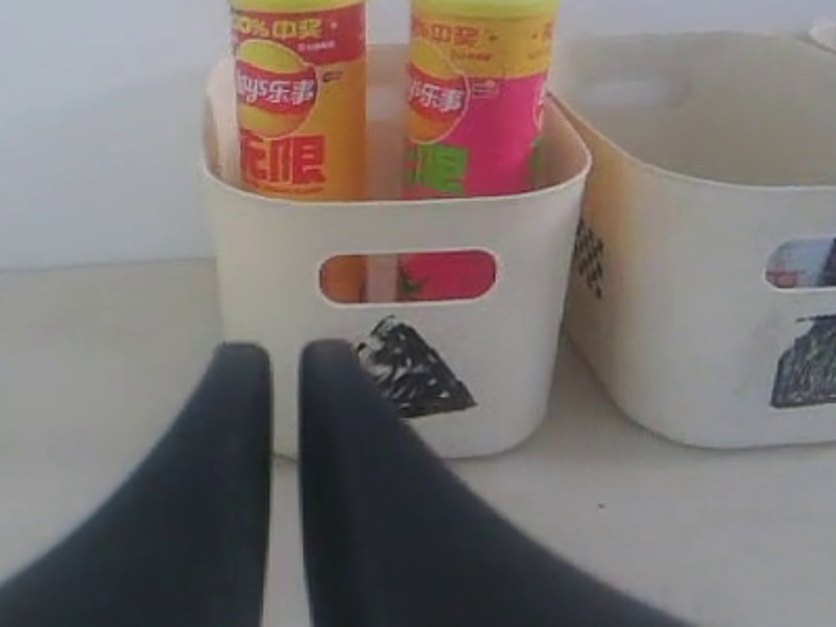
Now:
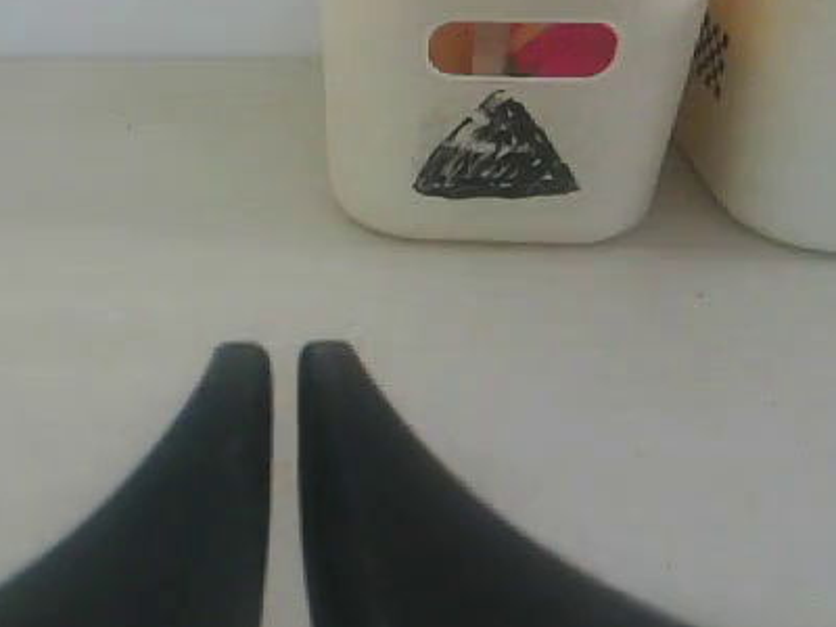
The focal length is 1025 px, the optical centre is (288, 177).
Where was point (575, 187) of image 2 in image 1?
[472, 402]
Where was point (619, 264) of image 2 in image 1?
[522, 475]
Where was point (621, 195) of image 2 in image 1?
[517, 405]
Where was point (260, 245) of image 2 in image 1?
hidden
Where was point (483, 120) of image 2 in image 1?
[377, 344]
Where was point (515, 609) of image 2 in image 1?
on the gripper
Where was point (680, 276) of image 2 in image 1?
[581, 485]
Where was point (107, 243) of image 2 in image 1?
[3, 489]
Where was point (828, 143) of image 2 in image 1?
[705, 346]
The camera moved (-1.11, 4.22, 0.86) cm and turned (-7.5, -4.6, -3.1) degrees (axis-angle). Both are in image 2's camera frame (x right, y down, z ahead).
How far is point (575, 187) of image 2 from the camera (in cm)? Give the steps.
In image 1: (472, 402)
Lens distortion: small
Corrected for the turn = (472, 402) rotated by (7.5, 4.6, 3.1) degrees = (545, 279)
Shift in y = 279 - 187 = 92 px
Pixels from centre = 279 - 177 = 102 px
Depth = (focal length · move down - pixels from centre · move ahead) / shift = (1025 · 4.22 - 102 · 0.86) / 92 = (4325.5 - 87.72) / 92 = 4237.78 / 92 = 46.1 cm
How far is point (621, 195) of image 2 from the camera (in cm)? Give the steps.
In image 1: (517, 405)
Lens distortion: small
Corrected for the turn = (517, 405) rotated by (7.5, 4.6, 3.1) degrees = (590, 285)
Shift in y = 285 - 195 = 90 px
Pixels from centre = 285 - 177 = 108 px
Depth = (focal length · move down - pixels from centre · move ahead) / shift = (1025 · 4.22 - 108 · 0.86) / 90 = (4325.5 - 92.88) / 90 = 4232.62 / 90 = 47.0 cm
